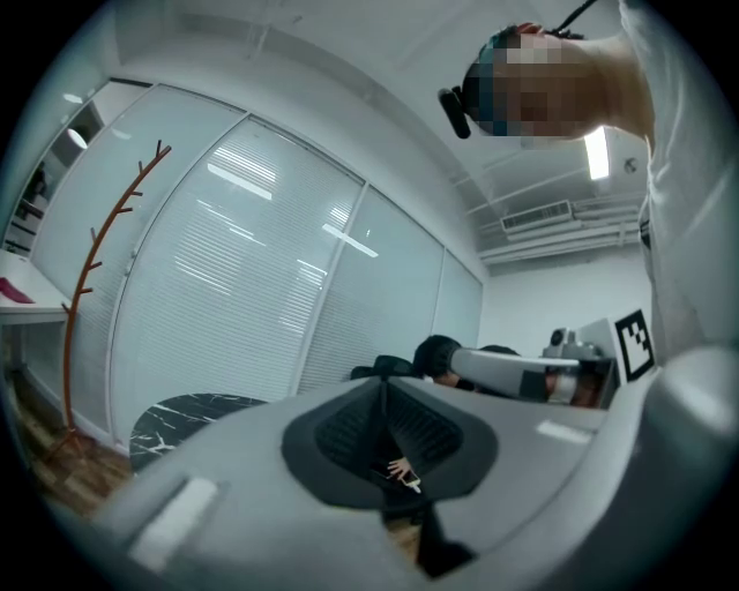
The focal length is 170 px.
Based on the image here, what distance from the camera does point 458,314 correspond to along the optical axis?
2.135 m

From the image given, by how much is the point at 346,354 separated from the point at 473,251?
2.546m

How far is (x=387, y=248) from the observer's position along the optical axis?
1.509 meters

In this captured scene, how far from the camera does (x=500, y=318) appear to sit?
7.862 ft

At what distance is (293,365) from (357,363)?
461mm

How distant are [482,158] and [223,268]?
9.760 feet

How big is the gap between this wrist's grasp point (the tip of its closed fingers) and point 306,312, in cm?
105.5

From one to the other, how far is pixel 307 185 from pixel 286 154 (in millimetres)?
329

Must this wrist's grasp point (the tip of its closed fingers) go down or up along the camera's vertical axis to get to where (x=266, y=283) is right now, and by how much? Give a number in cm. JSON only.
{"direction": "up", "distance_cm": 12.3}

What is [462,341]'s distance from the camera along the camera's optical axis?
2.145 meters

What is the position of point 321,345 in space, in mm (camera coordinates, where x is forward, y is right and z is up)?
(1099, -338, -335)

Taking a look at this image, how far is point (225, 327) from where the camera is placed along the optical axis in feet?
2.609

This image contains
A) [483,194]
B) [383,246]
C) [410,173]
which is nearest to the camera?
[383,246]

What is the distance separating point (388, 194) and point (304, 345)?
1518 mm

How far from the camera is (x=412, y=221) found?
175.0 centimetres

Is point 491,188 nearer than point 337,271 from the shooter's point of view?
No

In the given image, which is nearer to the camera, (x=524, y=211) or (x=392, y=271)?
(x=392, y=271)

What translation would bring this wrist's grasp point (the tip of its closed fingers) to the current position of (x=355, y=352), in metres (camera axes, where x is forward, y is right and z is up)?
(1.134, -0.140, -0.372)

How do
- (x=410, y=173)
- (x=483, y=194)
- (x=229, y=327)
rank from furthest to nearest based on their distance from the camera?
(x=483, y=194) → (x=410, y=173) → (x=229, y=327)

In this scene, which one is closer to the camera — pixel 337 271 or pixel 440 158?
pixel 337 271

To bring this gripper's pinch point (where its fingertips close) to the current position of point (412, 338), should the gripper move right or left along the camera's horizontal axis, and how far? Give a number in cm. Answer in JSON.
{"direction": "right", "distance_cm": 37.1}

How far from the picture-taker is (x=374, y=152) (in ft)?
5.018

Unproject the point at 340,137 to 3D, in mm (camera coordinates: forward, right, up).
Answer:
(1308, -312, 1494)

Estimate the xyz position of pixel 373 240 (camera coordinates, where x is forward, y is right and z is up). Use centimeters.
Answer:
(142.7, 0.5, 45.8)

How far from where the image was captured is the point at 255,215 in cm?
92.9

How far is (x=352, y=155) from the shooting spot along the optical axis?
137.6 centimetres

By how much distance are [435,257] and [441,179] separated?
1.351 m
